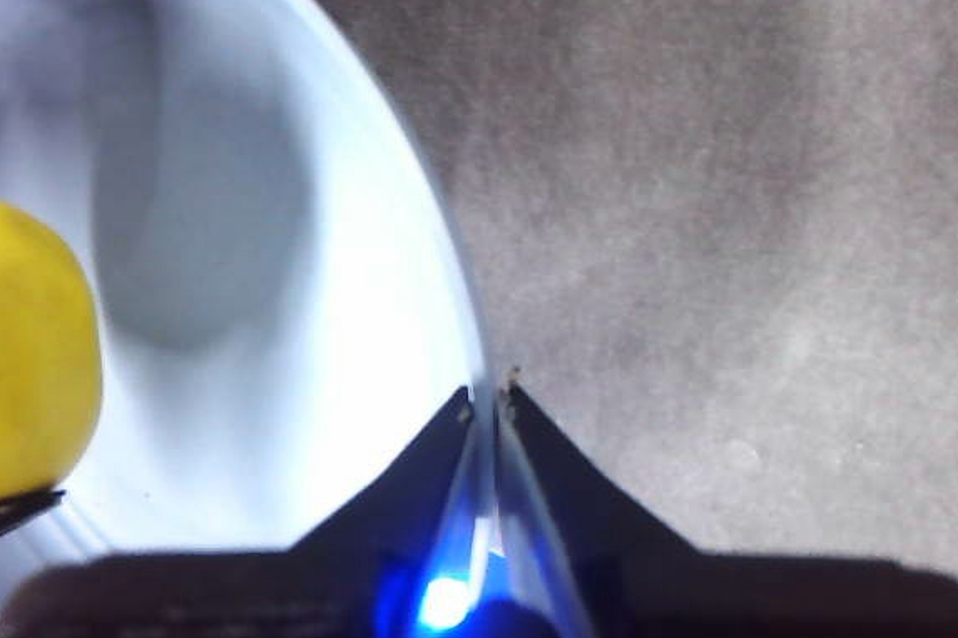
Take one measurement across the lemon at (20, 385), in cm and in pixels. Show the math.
Real size ≈ 6.3 cm
Edges: (20, 211), (20, 491)
Size in the image = 491 − 211 = 280 px
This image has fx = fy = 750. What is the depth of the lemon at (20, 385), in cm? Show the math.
Distance = focal length × real size / size in the image = 750 × 6.3 / 280 = 16.9 cm
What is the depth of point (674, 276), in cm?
21.5
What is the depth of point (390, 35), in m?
0.252
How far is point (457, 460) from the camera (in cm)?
10.1
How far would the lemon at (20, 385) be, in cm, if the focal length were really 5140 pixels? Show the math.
Distance = focal length × real size / size in the image = 5140 × 6.3 / 280 = 115.7 cm
